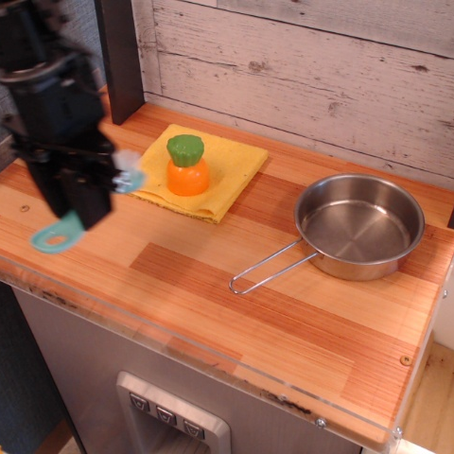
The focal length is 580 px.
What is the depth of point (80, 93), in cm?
34.9
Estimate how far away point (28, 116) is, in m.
0.345
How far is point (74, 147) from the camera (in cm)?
33.9
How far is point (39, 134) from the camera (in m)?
0.351
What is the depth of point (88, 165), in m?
0.353
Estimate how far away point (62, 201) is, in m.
0.398
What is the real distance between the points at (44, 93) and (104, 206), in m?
0.088
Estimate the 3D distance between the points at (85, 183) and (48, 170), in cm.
4.1
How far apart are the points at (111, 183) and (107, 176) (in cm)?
0.5
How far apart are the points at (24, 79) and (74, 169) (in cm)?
5.9
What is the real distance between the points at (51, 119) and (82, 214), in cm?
6.6
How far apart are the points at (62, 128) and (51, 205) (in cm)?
7.1
